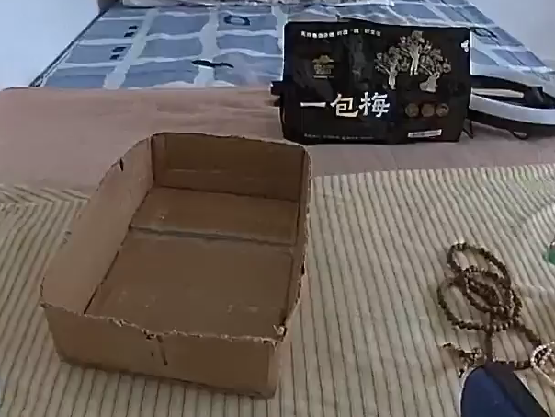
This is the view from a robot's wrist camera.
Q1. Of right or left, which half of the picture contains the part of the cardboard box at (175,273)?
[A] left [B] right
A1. [A]

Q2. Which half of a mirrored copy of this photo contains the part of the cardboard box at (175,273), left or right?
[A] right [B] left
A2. [A]

